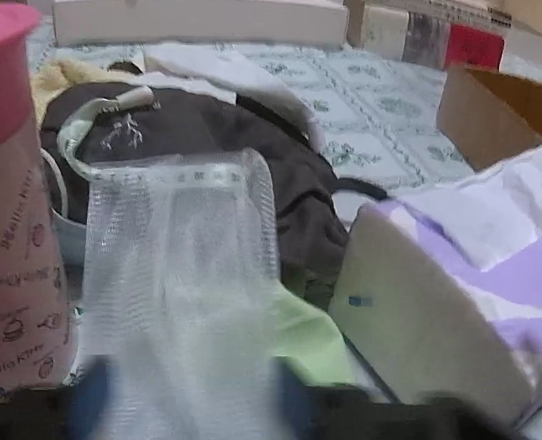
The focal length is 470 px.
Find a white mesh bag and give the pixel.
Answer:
[184,257]

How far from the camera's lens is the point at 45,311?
14.1 centimetres

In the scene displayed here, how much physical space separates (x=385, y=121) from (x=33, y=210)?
1.091 feet

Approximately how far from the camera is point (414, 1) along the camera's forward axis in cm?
54.7

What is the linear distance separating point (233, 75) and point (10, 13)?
174 mm

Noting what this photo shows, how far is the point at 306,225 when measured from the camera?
19.1 cm

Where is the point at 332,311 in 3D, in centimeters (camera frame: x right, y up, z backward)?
(2.7, -3.9, -20.0)

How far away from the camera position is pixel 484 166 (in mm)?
338

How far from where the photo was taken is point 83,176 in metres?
0.170

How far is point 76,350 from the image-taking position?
0.563 ft

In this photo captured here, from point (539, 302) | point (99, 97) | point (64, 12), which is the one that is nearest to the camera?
point (539, 302)

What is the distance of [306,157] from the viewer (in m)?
0.253

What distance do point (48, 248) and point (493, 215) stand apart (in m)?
0.159

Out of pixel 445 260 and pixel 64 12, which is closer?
pixel 445 260

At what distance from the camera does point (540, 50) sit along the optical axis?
41.31 inches

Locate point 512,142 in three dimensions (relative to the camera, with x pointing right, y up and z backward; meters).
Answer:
(0.176, 0.057, -0.301)

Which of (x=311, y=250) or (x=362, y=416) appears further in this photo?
(x=311, y=250)

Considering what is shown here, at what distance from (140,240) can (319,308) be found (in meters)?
0.085
